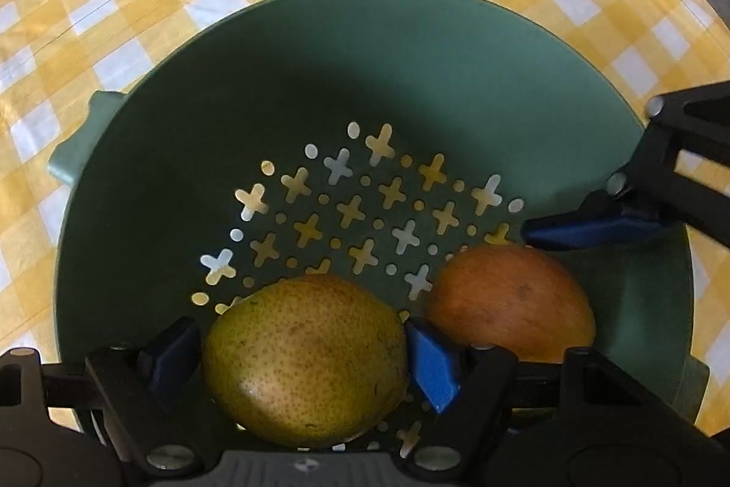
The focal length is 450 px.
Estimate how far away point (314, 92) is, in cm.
17.4
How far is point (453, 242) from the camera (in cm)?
19.5
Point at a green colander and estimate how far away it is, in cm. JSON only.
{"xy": [425, 55], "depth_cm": 15.9}
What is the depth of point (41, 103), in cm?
22.7
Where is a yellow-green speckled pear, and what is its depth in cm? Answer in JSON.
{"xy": [304, 359], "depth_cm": 12.2}
